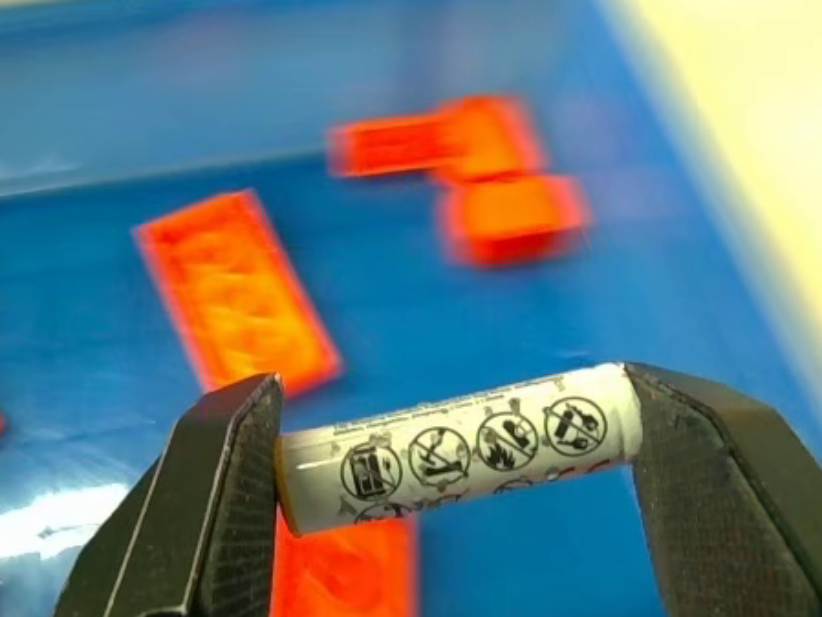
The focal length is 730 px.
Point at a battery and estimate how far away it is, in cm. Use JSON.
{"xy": [421, 458], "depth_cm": 9.4}
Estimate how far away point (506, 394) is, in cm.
9.7
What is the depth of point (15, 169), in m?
0.21
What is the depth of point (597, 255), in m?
0.19
